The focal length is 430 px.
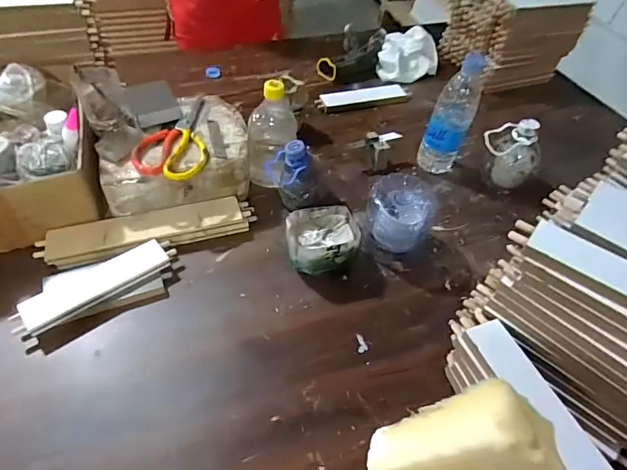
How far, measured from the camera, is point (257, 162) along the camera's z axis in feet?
2.328

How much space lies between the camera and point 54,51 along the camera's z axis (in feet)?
2.332

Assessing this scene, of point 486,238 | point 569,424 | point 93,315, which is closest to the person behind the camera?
point 569,424

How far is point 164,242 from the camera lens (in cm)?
62.9

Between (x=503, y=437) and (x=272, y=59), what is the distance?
98.3cm

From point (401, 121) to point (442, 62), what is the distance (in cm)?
31.3

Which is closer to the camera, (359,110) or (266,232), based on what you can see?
(266,232)

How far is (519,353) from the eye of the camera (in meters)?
0.472

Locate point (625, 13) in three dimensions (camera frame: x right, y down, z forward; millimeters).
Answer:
(1075, -765, 1536)

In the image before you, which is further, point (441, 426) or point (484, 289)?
point (484, 289)

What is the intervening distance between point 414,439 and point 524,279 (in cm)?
26.9

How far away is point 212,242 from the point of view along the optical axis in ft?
2.175

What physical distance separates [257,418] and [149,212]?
34.2 cm

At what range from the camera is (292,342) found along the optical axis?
56.8 centimetres

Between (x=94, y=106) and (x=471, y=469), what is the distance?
2.093 ft

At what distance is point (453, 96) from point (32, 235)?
687mm

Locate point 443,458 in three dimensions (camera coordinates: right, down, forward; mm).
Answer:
(73, 125, 244)

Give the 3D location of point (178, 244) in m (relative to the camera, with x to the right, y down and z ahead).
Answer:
(-0.206, 0.015, 0.643)

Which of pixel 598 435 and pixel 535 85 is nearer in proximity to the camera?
pixel 598 435

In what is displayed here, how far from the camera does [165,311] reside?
1.896ft

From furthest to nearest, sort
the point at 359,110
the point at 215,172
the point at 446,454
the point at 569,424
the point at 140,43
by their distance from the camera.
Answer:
the point at 140,43 → the point at 359,110 → the point at 215,172 → the point at 569,424 → the point at 446,454

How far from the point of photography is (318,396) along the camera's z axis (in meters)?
0.517

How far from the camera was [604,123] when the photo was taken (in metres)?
0.924
